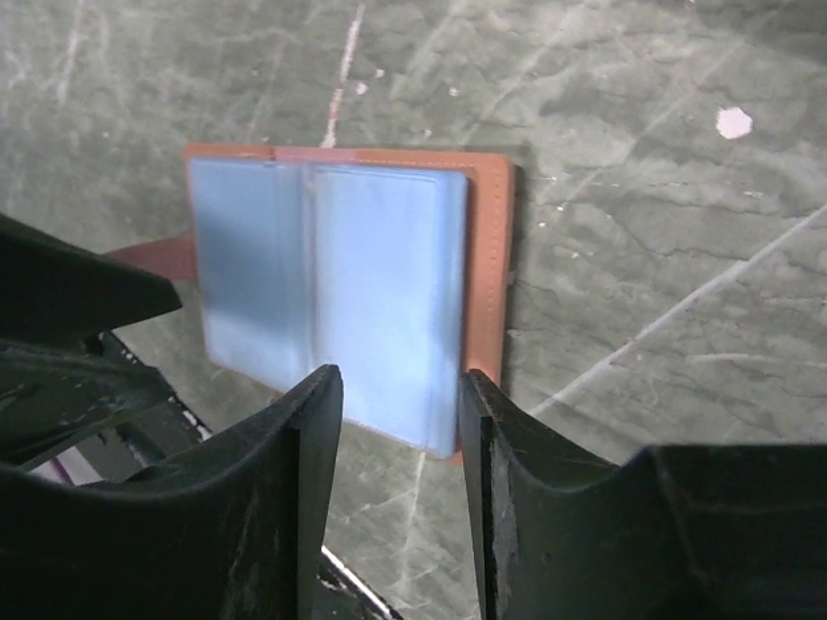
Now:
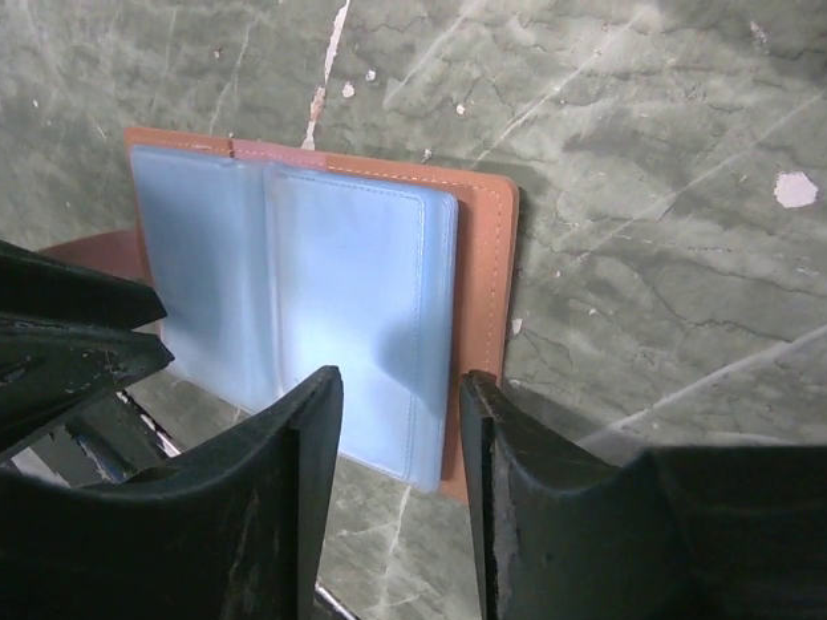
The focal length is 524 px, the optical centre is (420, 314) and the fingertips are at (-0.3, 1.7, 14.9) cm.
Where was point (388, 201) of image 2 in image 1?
[410, 186]
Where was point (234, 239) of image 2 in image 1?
[275, 234]
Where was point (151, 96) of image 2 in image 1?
[201, 115]
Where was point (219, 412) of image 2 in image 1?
[254, 399]
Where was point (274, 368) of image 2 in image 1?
[306, 349]
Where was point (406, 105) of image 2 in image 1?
[409, 94]
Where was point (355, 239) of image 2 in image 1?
[382, 223]
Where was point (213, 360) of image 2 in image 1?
[253, 347]
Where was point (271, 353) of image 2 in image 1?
[305, 335]
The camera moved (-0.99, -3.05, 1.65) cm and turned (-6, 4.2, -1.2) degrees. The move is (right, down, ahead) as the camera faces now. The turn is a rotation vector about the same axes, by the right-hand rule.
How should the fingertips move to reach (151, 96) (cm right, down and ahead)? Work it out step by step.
Match in image 1: (201, 115)
Lens distortion: small
Corrected for the turn = (201, 115) rotated by (6, -4.2, 1.2) degrees = (147, 35)
Disparity in y = 35 - 96 = -61 px
Pixels from centre = 35 - 314 = -279 px
Depth = (focal length * move down - pixels from centre * move ahead) / disparity = (524 * (-3.05) - (-279) * 1.65) / (-61) = (-1598.2 - (-460.35)) / (-61) = -1137.85 / (-61) = 18.7 cm
Right of the camera: about -9.7 cm
Down from the camera: about -7.9 cm
From the fingertips = (right, down, depth) - fingertips = (-9.7, -7.9, 18.7) - (-0.3, 1.7, 14.9) = (-9.4, -9.6, 3.8) cm
Would closing now pinch that exact spot? no
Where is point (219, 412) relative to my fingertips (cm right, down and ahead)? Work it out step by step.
Match in image 1: (254, 399)
Lens distortion: small
Corrected for the turn = (254, 399) rotated by (6, -4.2, 1.2) degrees = (212, 341)
Disparity in y = 341 - 412 = -71 px
Pixels from centre = 341 - 314 = 27 px
Depth = (focal length * move down - pixels from centre * move ahead) / disparity = (524 * (-3.05) - 27 * 1.65) / (-71) = (-1598.2 - 44.55) / (-71) = -1642.75 / (-71) = 23.1 cm
Right of the camera = (x - centre x) * depth / focal length = (219 - 420) * 23.1 / 524 = -8.9 cm
Down from the camera = (y - centre y) * depth / focal length = (412 - 314) * 23.1 / 524 = 4.3 cm
From the fingertips = (right, down, depth) - fingertips = (-8.9, 4.3, 23.1) - (-0.3, 1.7, 14.9) = (-8.6, 2.6, 8.2) cm
Would closing now pinch that exact spot? no
